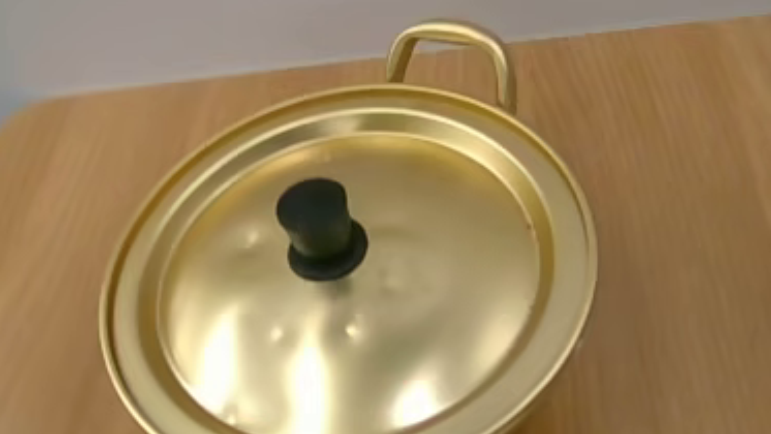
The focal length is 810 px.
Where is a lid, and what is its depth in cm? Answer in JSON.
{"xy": [356, 282], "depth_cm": 25.8}
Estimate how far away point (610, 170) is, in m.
0.361
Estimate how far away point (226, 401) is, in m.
0.252
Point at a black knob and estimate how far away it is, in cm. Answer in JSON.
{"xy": [329, 244], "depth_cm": 25.4}
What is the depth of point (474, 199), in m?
0.279
